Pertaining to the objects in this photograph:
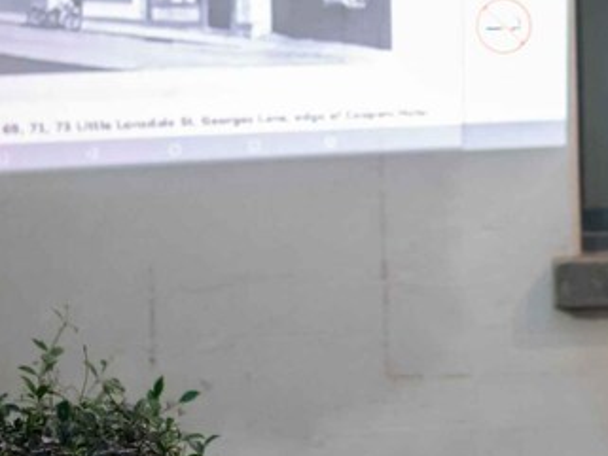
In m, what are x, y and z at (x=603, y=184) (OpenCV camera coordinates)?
(1.14, -0.16, 6.96)

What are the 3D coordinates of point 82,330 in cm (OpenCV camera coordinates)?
(-77, 36, 658)

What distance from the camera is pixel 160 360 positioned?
21.7 ft

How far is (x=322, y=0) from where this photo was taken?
663cm

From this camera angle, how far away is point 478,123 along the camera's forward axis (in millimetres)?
6652

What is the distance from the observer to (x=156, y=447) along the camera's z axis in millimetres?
3966

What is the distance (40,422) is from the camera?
4078mm

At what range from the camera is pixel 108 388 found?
4187 millimetres

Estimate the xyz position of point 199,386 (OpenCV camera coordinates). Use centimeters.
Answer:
(-37, 56, 662)

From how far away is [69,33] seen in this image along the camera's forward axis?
6.56m

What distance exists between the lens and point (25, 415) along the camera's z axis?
423 centimetres

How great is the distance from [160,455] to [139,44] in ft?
9.50

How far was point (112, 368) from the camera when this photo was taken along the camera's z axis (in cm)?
666
